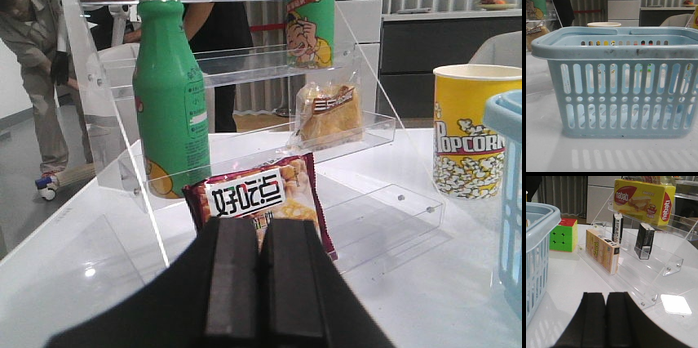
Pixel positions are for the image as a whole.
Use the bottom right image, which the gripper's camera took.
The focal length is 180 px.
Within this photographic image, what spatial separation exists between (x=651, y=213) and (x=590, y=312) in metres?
0.39

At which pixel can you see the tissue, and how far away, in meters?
(645, 241), 0.400 meters

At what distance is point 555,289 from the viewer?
1.345ft

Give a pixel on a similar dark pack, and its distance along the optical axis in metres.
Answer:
[617,226], 0.475 metres

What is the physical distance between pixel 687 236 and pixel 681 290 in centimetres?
16.6

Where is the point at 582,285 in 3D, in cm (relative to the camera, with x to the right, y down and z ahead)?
(-7.2, 5.8, 43.6)

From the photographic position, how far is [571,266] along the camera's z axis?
50.8cm

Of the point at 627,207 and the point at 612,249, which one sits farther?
the point at 627,207

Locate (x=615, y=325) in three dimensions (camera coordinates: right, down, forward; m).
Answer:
(0.001, 0.029, 0.082)

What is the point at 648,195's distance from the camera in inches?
17.06

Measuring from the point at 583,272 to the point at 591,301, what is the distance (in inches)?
15.46

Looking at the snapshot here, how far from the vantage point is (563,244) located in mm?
576

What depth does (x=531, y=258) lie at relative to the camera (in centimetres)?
25.6

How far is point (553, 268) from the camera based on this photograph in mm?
491

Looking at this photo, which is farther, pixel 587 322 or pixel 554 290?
pixel 554 290

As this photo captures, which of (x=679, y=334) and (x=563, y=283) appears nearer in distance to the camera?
(x=679, y=334)

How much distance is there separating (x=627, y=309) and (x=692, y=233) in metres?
0.32

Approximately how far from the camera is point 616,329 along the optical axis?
79mm

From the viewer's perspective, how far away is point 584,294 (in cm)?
10.7
